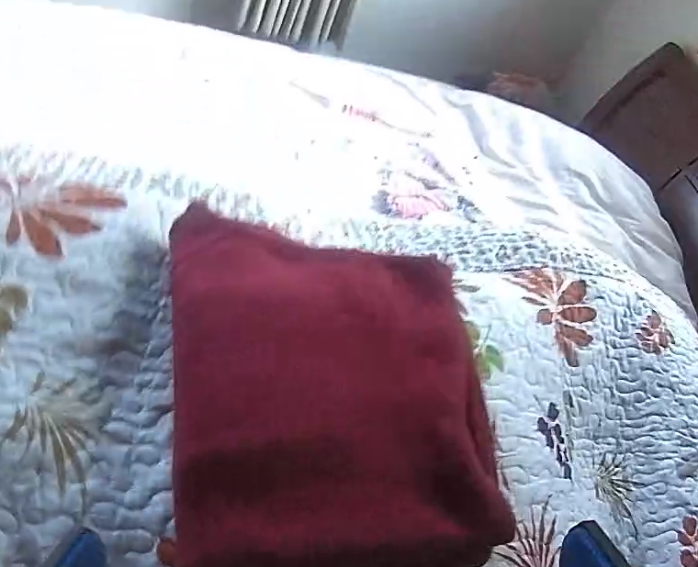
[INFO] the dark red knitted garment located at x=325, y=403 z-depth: 45.1 cm.
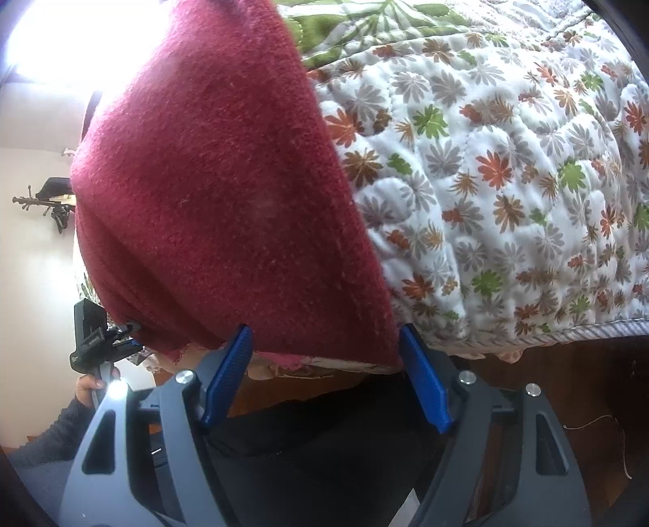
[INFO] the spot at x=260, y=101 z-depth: 7.7 cm.
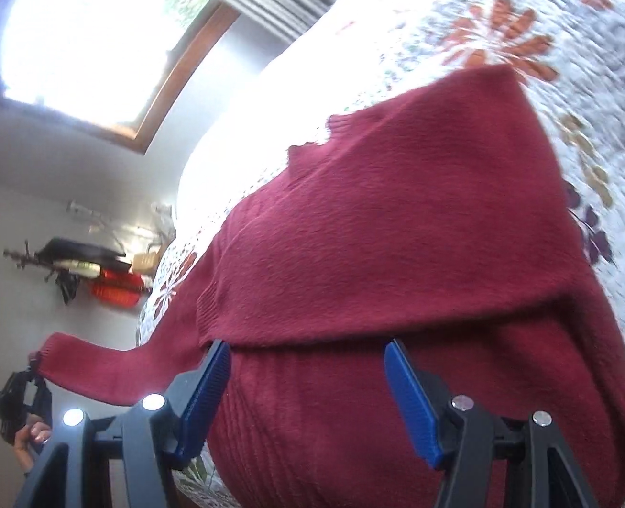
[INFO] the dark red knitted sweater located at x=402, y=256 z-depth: 17.9 cm.
